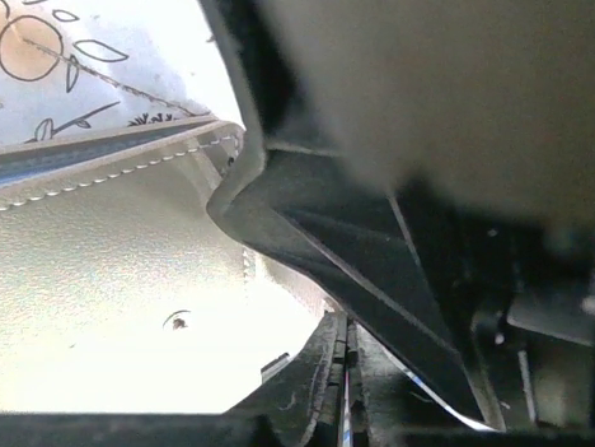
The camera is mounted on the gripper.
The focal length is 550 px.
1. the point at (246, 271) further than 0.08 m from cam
Yes
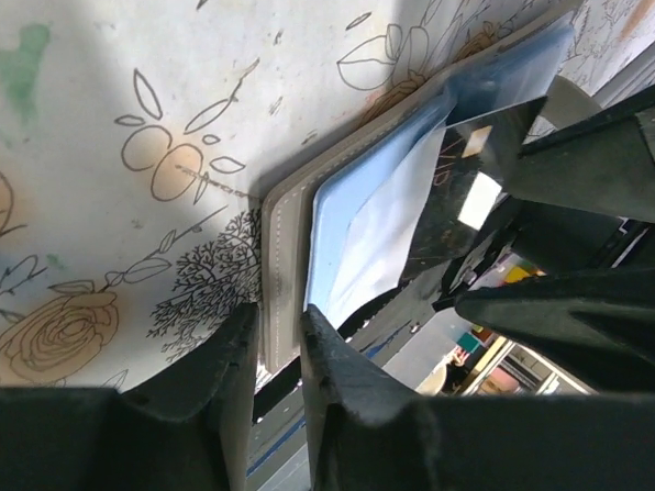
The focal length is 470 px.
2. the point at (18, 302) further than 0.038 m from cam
Yes
